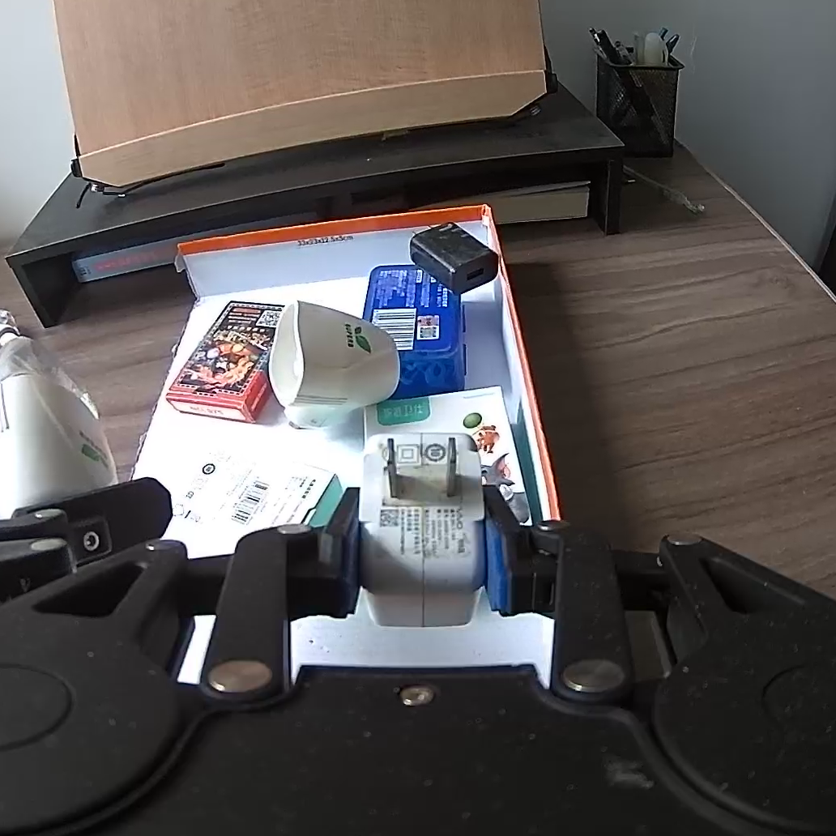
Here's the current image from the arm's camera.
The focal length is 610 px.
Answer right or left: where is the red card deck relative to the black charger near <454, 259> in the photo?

Left.

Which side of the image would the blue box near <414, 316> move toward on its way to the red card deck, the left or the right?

Left.

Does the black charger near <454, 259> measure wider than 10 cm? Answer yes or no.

No.

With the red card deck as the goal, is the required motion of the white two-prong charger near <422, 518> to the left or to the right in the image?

Left.

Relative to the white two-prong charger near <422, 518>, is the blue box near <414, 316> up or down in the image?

Up.

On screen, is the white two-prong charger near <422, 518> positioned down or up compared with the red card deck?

Down.

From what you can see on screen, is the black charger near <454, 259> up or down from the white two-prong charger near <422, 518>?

Up.

